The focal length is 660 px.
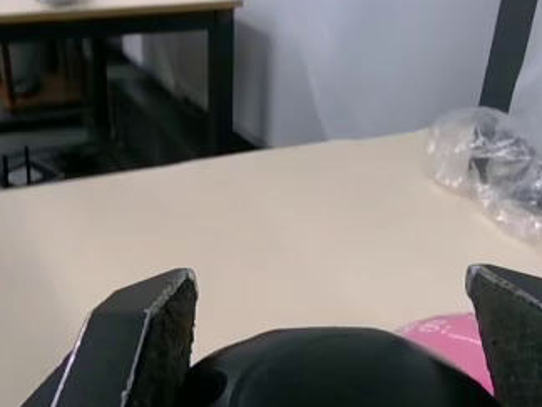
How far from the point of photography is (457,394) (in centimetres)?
7.8

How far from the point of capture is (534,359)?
2.99 inches

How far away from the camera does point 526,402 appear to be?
0.078m

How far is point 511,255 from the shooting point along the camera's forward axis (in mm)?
686

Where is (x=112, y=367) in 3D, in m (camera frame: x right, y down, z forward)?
(-0.016, 0.017, 0.066)

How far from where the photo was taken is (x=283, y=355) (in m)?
0.079

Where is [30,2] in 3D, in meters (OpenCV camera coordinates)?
(-0.520, -0.433, 1.438)

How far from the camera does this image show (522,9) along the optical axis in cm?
99.5

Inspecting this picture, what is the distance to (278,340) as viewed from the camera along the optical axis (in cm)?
8.2

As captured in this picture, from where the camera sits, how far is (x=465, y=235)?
0.721 m

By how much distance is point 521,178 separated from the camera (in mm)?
735
